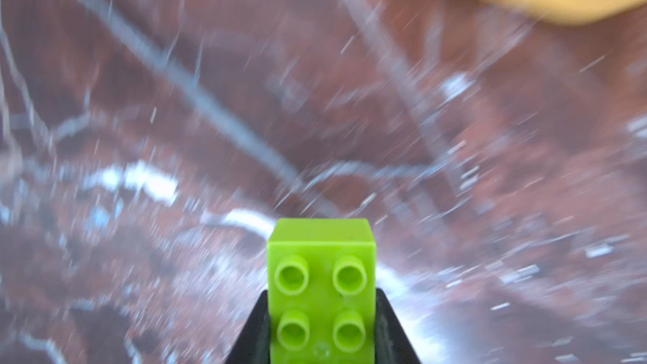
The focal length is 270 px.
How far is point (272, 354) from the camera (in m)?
0.07
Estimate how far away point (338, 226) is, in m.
0.08
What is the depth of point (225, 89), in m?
0.15
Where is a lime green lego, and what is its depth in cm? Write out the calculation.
Position in the image: (320, 252)
Edge pixels: (268, 305), (375, 305)
Span in the image = 375 - 268 = 107 px
Actual span ≈ 3.0 cm
Distance from the camera = focal length · actual span / span in the image = 270 · 3.0 / 107 = 7.6 cm
